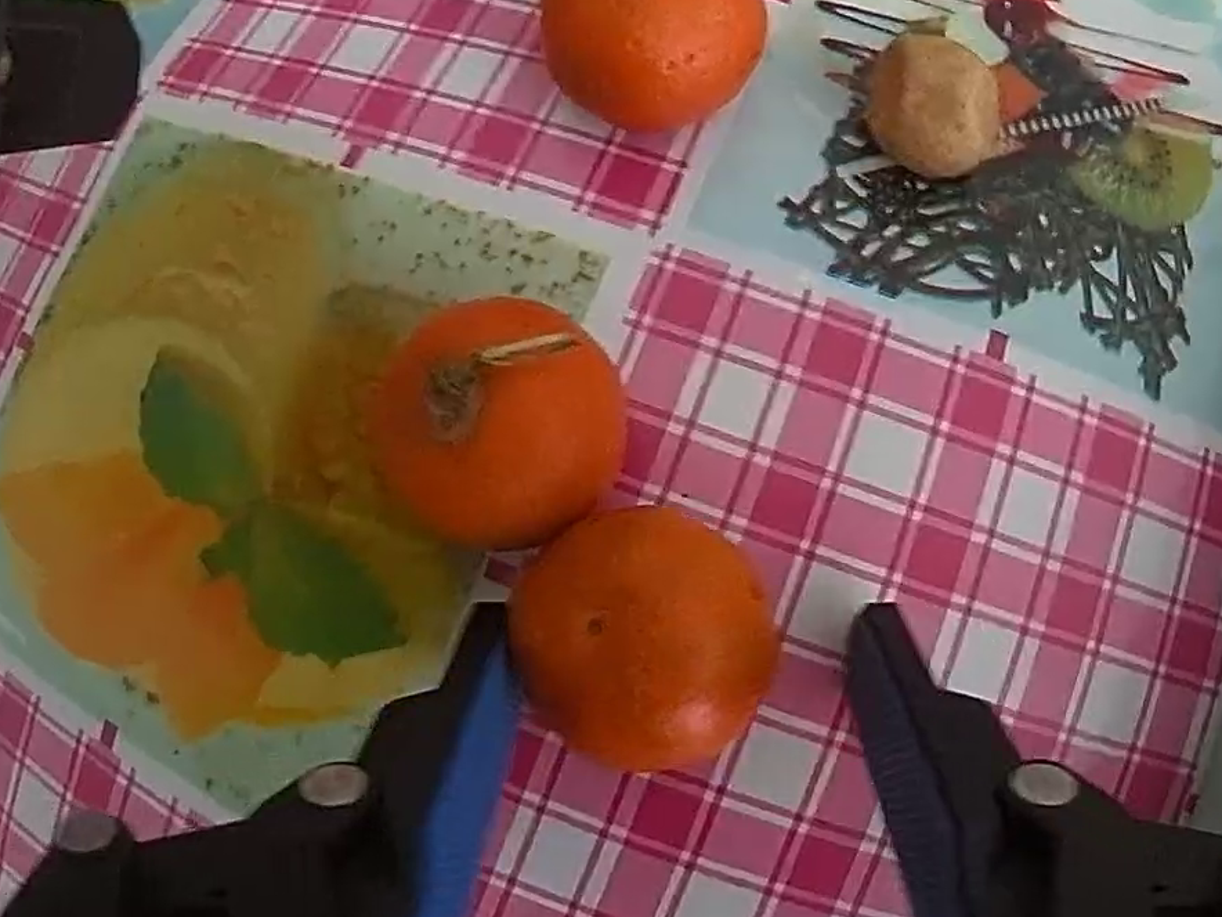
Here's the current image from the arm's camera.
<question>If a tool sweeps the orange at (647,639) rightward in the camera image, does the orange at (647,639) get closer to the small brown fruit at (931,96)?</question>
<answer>Yes.</answer>
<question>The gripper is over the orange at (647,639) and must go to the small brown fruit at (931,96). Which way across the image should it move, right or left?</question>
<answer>Right.</answer>
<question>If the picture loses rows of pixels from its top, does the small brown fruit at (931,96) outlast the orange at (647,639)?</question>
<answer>No.</answer>
